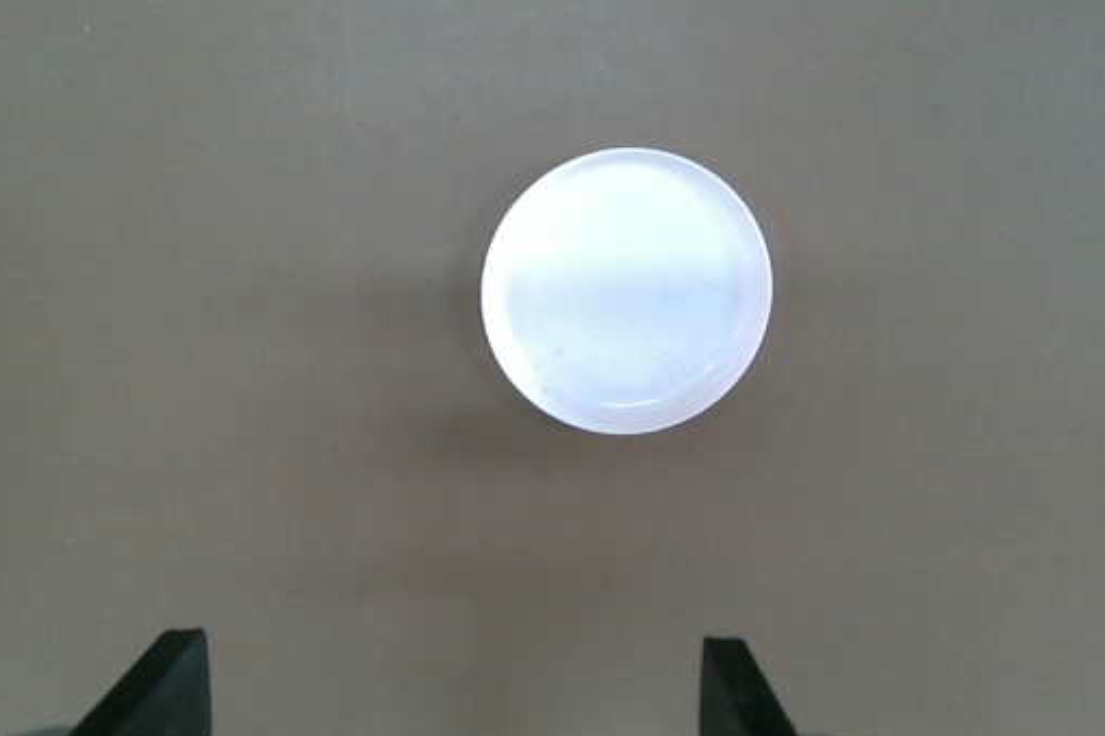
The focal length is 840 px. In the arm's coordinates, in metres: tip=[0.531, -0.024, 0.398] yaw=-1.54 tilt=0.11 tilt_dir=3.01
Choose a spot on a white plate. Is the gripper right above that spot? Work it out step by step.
White plate: pixel (626, 270)
Spot straight below the gripper: (504, 312)
Error right in the picture: about 0.079 m
Error up in the picture: about 0.026 m
Picture right, in the arm's axes = (cos(yaw), sin(yaw)) = (cos(-1.54), sin(-1.54)) = (0.031, -1.000)
Picture up, in the arm's axes = (-sin(yaw), cos(yaw)) = (1.000, 0.031)
Move = error right * picture right + error up * picture up = 0.079 * (0.031, -1.000) + 0.026 * (1.000, 0.031) = (0.028, -0.078) m
Target = tip + move = (0.531, -0.024) + (0.028, -0.078) = (0.559, -0.102) m
Distance to move = sqrt(0.028^2 + (-0.078)^2) = 0.083 m
Lined up (within 0.02 m)? 0.083 >= 0.02, so no
